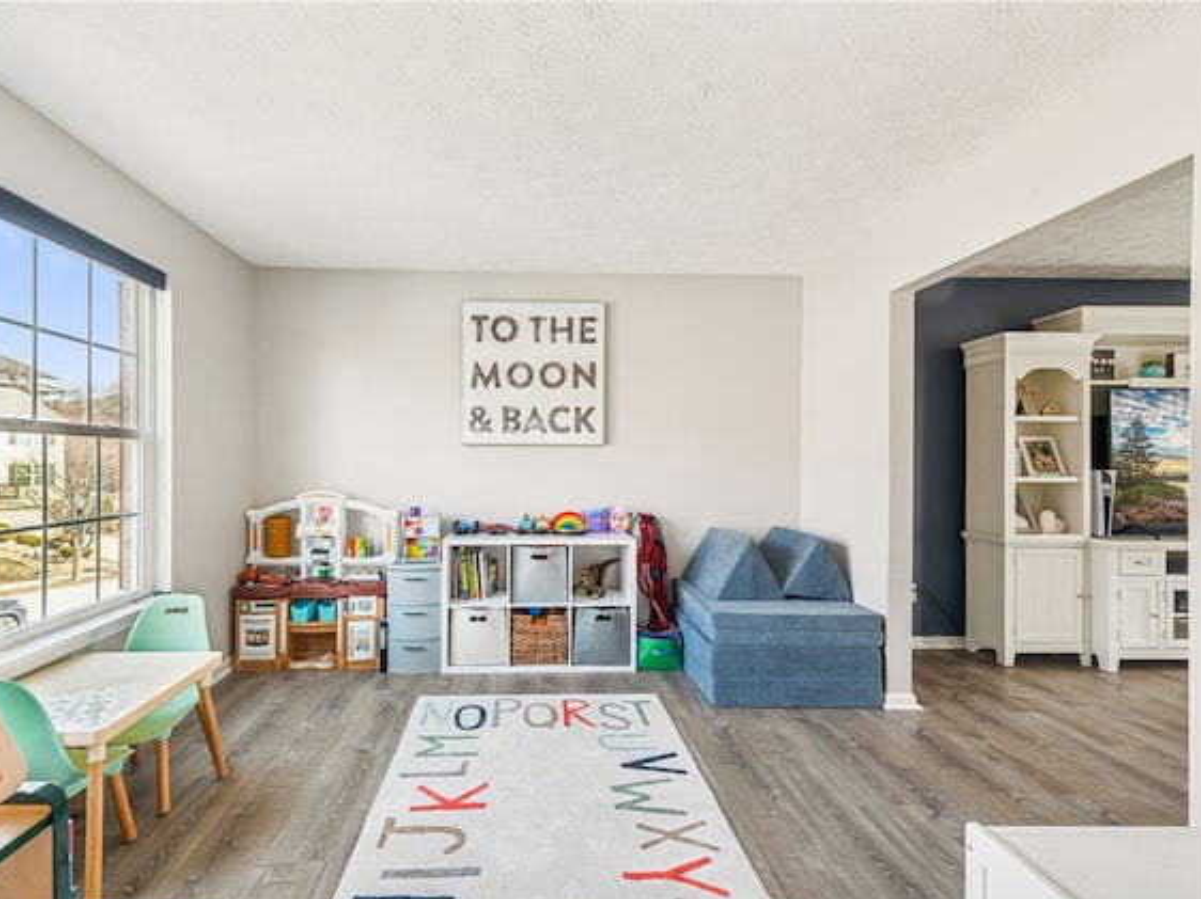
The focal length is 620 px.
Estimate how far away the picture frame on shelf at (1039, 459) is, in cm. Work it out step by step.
Endpoints: (1018, 459), (1064, 459)
Actual span: about 30.6 cm
Span in the image = 1064 - 1018 = 46 px
Distance from the camera = focal length * actual span / span in the image = 620 * 30.6 / 46 = 412.4 cm
